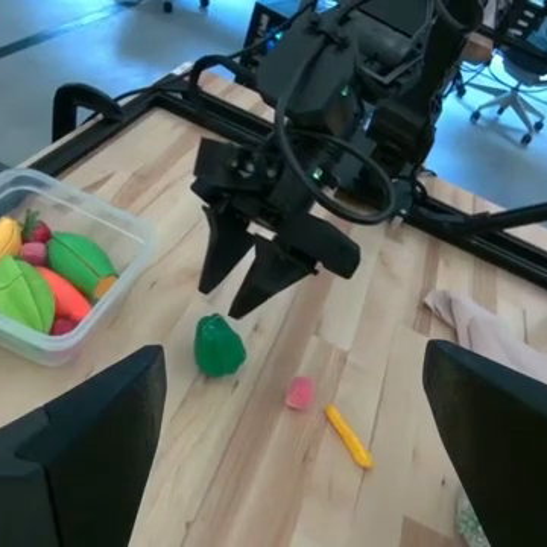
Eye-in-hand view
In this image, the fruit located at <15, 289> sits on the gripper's left.
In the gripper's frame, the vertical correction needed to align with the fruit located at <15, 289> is 3.4 inches down.
